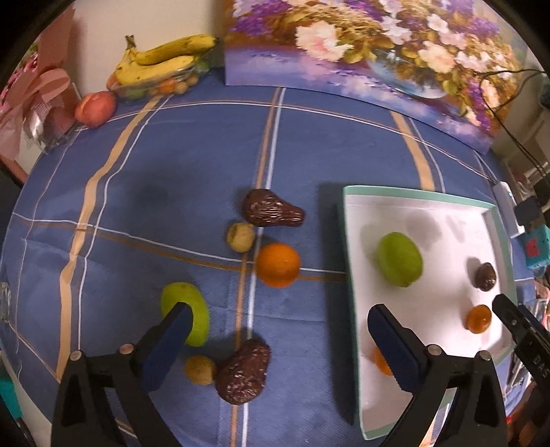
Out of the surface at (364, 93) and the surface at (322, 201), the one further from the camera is the surface at (364, 93).
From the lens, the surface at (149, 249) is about 17.5 cm away.
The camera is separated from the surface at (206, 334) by 14.2 cm.
